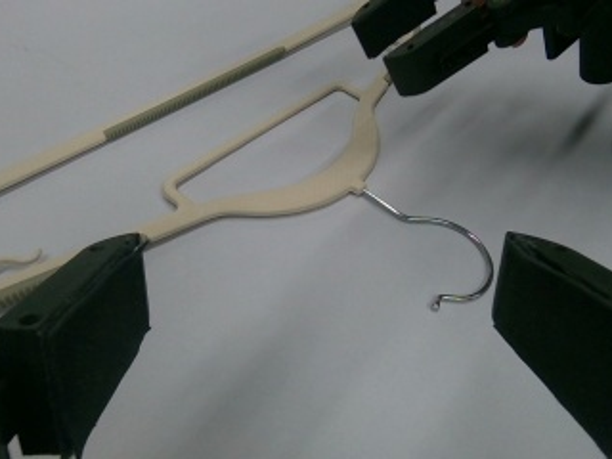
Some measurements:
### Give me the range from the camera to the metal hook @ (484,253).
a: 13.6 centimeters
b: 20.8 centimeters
b

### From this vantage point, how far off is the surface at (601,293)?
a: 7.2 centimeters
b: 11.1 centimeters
a

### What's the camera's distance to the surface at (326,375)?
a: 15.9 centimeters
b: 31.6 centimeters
a

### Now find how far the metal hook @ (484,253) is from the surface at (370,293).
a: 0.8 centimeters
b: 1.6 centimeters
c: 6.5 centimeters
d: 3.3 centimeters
c

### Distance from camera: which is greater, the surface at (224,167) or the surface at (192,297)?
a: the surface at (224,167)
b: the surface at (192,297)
a

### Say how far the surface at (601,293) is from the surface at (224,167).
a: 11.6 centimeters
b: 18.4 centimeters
b

